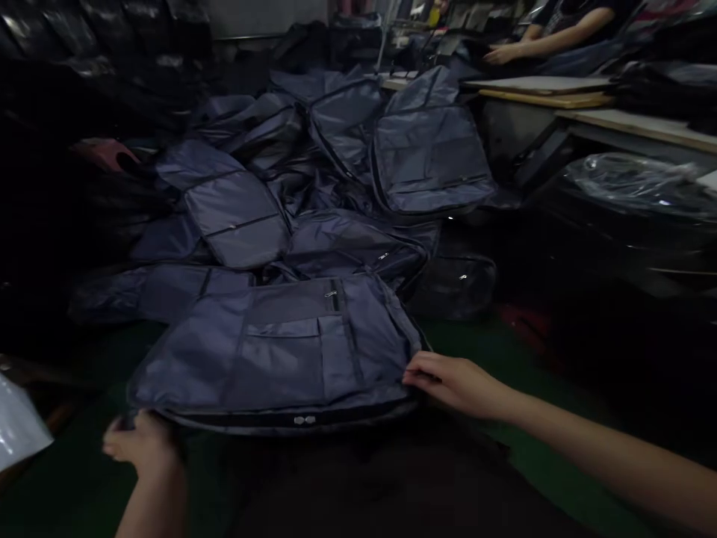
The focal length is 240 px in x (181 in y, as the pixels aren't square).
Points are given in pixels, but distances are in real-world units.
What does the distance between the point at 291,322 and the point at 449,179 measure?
77.5cm

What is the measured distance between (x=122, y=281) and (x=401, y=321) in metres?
1.211

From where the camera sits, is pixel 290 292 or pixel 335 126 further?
pixel 335 126

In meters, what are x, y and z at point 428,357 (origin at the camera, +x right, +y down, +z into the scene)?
(0.089, 0.153, 0.326)

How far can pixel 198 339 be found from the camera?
39.2 centimetres

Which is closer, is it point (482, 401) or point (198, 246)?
point (482, 401)

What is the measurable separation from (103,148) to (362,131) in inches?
65.87

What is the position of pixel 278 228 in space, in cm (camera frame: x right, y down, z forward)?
(-31.6, -21.2, 89.9)

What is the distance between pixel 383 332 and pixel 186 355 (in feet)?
1.126

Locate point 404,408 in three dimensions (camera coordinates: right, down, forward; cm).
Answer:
(5.9, 24.5, 32.4)

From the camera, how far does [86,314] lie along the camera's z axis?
759 millimetres

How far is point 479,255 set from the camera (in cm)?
106.1

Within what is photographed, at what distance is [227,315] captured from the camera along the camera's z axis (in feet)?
1.482

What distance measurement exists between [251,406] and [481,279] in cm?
99.6

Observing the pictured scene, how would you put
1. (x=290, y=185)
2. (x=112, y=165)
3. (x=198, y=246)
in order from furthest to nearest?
(x=112, y=165), (x=290, y=185), (x=198, y=246)

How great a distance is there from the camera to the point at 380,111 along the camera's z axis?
2.901ft

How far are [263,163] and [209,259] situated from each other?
62.9 centimetres

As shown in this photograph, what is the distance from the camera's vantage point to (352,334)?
417 millimetres

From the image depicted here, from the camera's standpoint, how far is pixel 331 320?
437 millimetres

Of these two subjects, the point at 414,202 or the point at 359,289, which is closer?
the point at 359,289

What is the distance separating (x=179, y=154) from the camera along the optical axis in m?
0.891

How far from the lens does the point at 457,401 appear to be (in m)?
0.295

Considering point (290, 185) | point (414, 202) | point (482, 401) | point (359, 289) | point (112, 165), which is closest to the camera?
point (482, 401)
